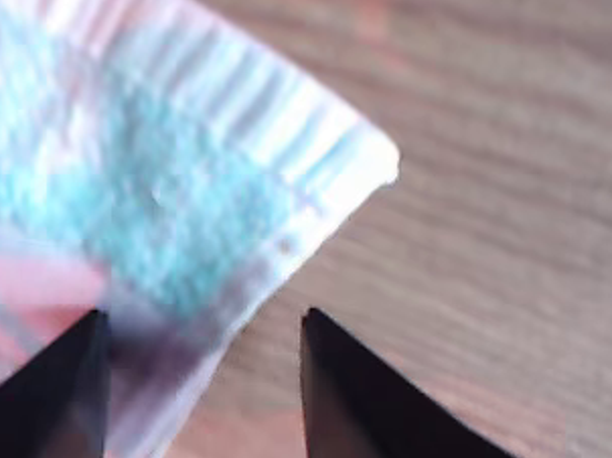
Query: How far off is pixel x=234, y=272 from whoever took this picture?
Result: 13.6cm
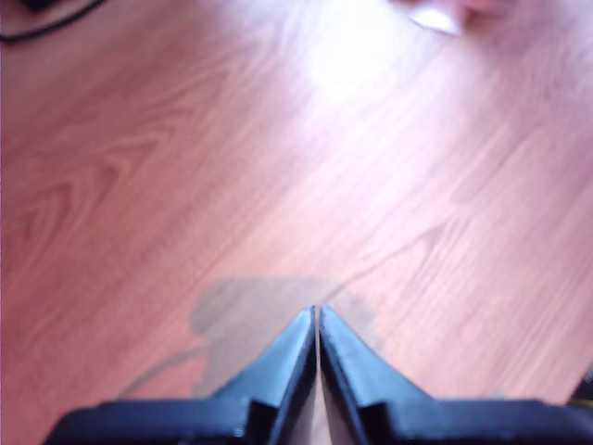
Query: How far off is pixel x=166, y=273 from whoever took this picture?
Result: 23.7cm
